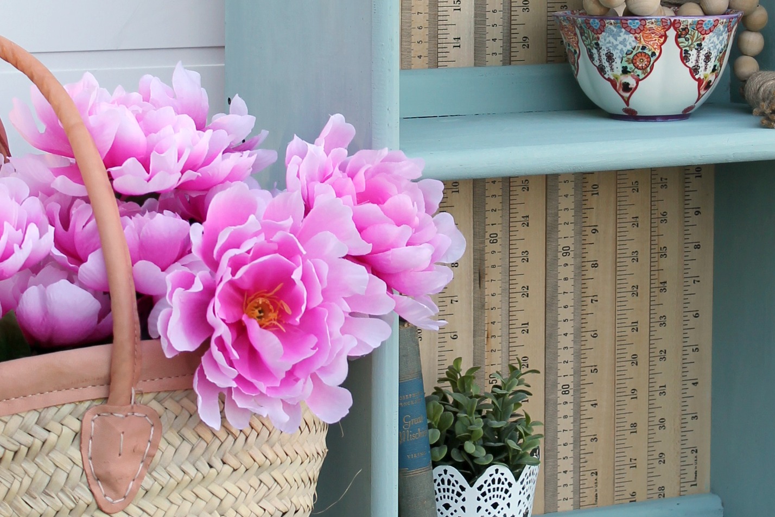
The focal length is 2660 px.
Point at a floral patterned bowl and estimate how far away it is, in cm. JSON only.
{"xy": [647, 61], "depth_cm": 185.2}
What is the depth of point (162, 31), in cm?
187.0
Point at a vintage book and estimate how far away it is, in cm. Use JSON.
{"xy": [418, 509], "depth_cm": 177.2}
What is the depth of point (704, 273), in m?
2.048
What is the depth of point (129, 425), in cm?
151.0
